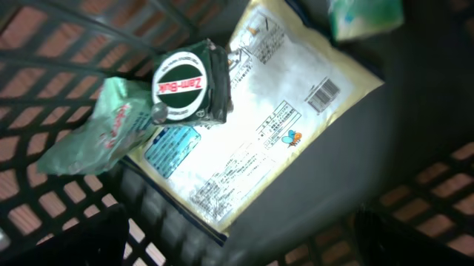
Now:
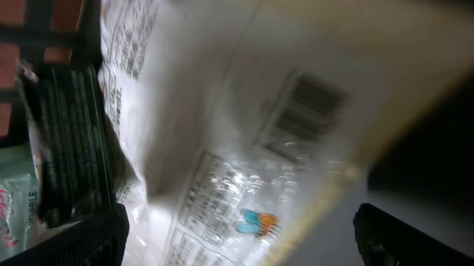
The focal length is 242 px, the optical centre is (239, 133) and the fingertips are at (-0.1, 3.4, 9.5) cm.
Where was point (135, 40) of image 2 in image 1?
[269, 49]
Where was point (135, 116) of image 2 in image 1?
[254, 79]
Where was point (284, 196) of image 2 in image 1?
[309, 126]
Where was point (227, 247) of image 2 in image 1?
[272, 151]
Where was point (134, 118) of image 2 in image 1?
[252, 80]
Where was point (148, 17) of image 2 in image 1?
[278, 42]
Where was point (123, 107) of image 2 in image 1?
[248, 74]
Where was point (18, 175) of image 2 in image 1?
[139, 99]
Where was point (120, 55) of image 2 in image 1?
[259, 52]
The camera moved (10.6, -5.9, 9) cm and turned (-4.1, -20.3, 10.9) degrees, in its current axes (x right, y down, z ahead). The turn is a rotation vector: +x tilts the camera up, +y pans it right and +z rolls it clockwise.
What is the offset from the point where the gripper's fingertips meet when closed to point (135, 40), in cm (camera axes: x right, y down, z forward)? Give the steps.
Match in image 1: (269, 49)
Lens distortion: small
Without the rotation = (269, 49) rotated by (4.1, 20.3, -10.9) degrees = (344, 5)
Disparity in x = 344 - 135 = 209 px
Pixels from centre = 344 - 239 = 105 px
Depth = (focal length × move right - pixels from centre × move ahead) / disparity = (242 × 10.6 - 105 × 9) / 209 = (2565.2 - 945) / 209 = 1620.2 / 209 = 7.8 cm
Right of the camera = (x - centre x) × depth / focal length = (135 - 239) × 7.8 / 242 = -3.4 cm
Down from the camera = (y - centre y) × depth / focal length = (40 - 133) × 7.8 / 242 = -3.0 cm
Offset = (right, down, depth) - fingertips = (-3.4, -3.0, 7.8) - (-0.1, 3.4, 9.5) = (-3.3, -6.4, -1.7) cm
Between the fingers? no
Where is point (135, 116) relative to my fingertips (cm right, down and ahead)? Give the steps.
Match in image 1: (254, 79)
Lens distortion: small
Without the rotation = (254, 79) rotated by (4.1, 20.3, -10.9) degrees = (333, 44)
Disparity in x = 333 - 135 = 198 px
Pixels from centre = 333 - 239 = 94 px
Depth = (focal length × move right - pixels from centre × move ahead) / disparity = (242 × 10.6 - 94 × 9) / 198 = (2565.2 - 846) / 198 = 1719.2 / 198 = 8.7 cm
Right of the camera = (x - centre x) × depth / focal length = (135 - 239) × 8.7 / 242 = -3.7 cm
Down from the camera = (y - centre y) × depth / focal length = (116 - 133) × 8.7 / 242 = -0.6 cm
Offset = (right, down, depth) - fingertips = (-3.7, -0.6, 8.7) - (-0.1, 3.4, 9.5) = (-3.6, -4.0, -0.8) cm
Between the fingers? no
